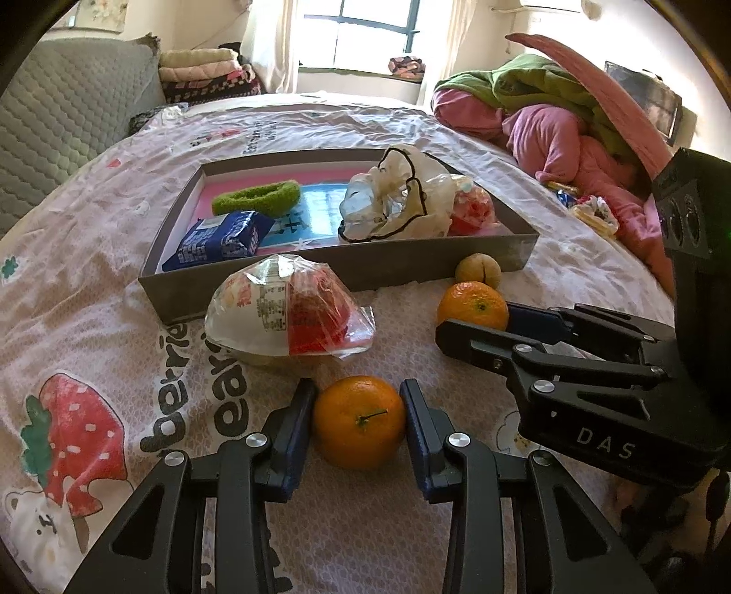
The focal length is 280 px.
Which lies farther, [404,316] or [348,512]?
[404,316]

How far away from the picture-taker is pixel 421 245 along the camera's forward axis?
0.170 meters

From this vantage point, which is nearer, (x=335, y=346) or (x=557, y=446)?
(x=557, y=446)

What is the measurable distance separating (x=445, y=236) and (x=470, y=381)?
0.330 feet

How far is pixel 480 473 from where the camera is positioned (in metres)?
0.063

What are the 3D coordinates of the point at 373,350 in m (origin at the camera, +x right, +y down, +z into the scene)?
(0.006, 0.019, 0.147)

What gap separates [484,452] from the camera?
70mm

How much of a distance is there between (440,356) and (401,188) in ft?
0.433

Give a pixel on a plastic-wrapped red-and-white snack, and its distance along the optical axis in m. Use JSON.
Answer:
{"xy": [288, 311], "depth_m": 0.106}

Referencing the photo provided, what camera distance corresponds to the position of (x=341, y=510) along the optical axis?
0.308 feet

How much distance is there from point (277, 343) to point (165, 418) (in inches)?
2.58

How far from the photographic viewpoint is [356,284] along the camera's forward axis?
177 millimetres

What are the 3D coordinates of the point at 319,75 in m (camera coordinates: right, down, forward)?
(-0.396, -2.260, 1.948)

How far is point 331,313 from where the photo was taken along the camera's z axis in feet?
0.368

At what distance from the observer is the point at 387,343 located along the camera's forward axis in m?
0.151

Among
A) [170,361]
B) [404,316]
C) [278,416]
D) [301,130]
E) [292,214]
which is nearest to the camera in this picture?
[278,416]

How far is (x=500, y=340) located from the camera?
0.370 feet

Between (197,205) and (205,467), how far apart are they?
10.74 inches
